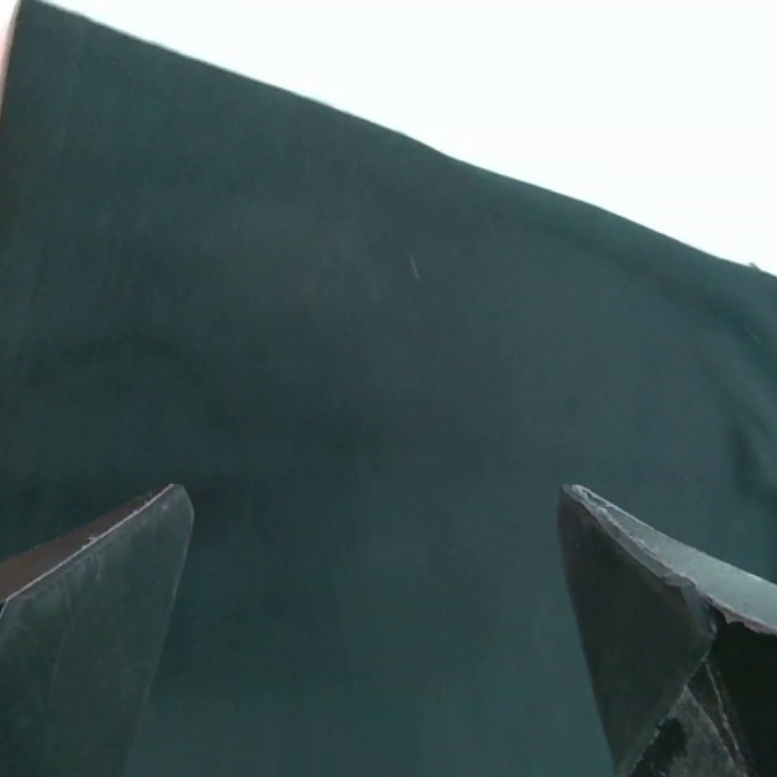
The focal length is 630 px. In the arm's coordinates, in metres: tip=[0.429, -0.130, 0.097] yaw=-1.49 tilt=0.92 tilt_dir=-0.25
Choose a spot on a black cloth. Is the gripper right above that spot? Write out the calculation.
Black cloth: pixel (235, 292)
Going straight down, the gripper lands at: (287, 465)
Gap right in the image ≈ -0.019 m
Gap up in the image ≈ 0.060 m
Image right, in the arm's axes = (cos(yaw), sin(yaw)) = (cos(-1.49), sin(-1.49)) = (0.081, -0.997)
Image up, in the arm's axes = (-sin(yaw), cos(yaw)) = (0.997, 0.081)
Move = gap right × image right + gap up × image up = -0.019 × (0.081, -0.997) + 0.060 × (0.997, 0.081) = (0.058, 0.024) m
New position = tip + move = (0.429, -0.130) + (0.058, 0.024) = (0.487, -0.106) m
Distance to move = √(0.058² + 0.024²) = 0.063 m
Lined up (within 0.02 m)? 0.063 ≥ 0.02, so no
